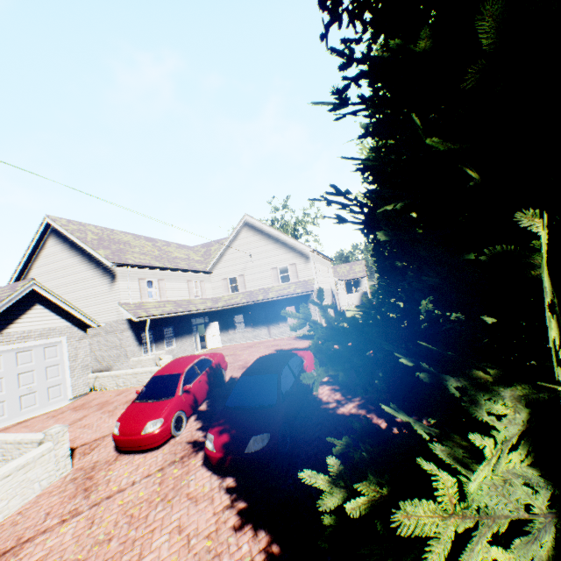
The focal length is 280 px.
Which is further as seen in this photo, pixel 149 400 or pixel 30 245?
pixel 30 245

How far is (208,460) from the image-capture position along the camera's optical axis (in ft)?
22.0

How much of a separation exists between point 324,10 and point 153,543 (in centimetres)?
932

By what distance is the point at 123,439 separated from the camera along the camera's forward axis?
26.6ft

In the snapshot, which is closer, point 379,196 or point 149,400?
point 379,196

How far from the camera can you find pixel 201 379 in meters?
10.2

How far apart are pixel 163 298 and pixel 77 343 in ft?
21.7

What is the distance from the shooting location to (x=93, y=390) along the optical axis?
14430mm

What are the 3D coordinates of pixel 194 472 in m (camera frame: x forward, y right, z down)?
(6.89, -2.12, 4.73)

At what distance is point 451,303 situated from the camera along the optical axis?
3016 millimetres

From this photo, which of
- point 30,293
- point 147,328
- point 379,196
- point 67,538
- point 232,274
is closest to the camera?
point 67,538

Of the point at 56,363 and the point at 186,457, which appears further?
the point at 56,363

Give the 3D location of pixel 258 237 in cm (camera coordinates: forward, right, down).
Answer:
(2527, -201, -391)

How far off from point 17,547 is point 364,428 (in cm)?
802

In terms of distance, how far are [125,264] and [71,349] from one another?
570cm

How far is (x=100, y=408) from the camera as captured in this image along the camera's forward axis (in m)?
11.6

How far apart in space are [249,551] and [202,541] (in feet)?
3.22

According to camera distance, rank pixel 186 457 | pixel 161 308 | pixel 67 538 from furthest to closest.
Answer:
pixel 161 308
pixel 186 457
pixel 67 538

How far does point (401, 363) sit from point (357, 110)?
2.59m

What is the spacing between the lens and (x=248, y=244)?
2556cm

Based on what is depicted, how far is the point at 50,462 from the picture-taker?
7.78 m

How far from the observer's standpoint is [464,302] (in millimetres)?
2930

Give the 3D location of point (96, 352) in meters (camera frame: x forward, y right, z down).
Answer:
(17.84, -11.68, 4.60)
